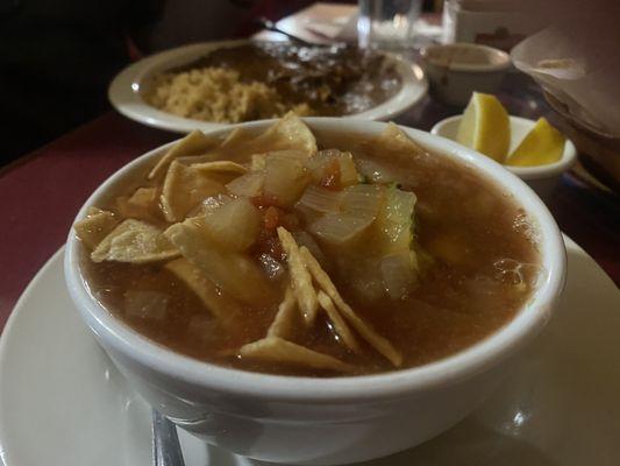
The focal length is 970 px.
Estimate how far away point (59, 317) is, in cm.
45.2
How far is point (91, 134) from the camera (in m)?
0.764
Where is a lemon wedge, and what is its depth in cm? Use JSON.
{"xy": [485, 127], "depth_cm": 60.3}
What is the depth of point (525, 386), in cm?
41.8
